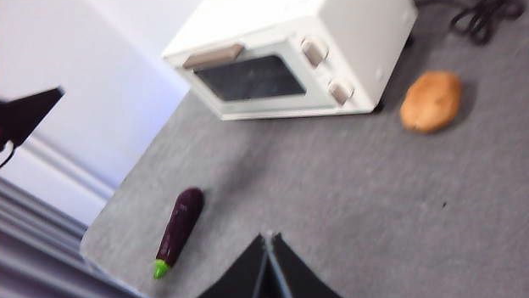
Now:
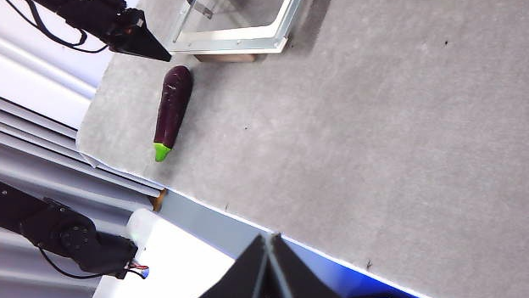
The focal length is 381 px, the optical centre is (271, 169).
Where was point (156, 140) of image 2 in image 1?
[158, 256]
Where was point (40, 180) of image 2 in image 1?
[34, 274]
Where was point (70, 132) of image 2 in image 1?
[77, 228]
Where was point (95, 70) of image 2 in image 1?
[114, 171]
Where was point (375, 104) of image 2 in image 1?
[376, 254]
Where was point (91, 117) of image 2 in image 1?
[101, 222]
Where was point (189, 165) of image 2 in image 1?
[186, 288]
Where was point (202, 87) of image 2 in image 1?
[211, 209]
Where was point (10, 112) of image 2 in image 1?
[23, 203]
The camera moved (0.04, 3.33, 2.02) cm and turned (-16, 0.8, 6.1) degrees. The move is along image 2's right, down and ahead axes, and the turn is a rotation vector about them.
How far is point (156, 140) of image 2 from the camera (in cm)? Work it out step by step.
Match in image 1: (158, 256)
Lens distortion: small
With the camera's turn undone = (158, 256) rotated by (16, -0.8, -6.1) degrees = (159, 160)
Parallax in y = 160 - 140 = 20 px
Pixels from centre = 160 - 169 = -9 px
Depth = (focal length × move down - pixels from centre × move ahead) / parallax = (381 × 3.33 - (-9) × 2.02) / 20 = (1268.73 - (-18.18)) / 20 = 1286.91 / 20 = 64.3 cm
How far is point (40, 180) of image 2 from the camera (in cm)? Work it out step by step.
Match in image 1: (34, 274)
Lens distortion: small
With the camera's turn undone = (34, 274) rotated by (16, -0.8, -6.1) degrees = (44, 189)
Parallax in y = 189 - 180 = 9 px, too small to triangulate
Estimated depth ≈ 147.4 cm
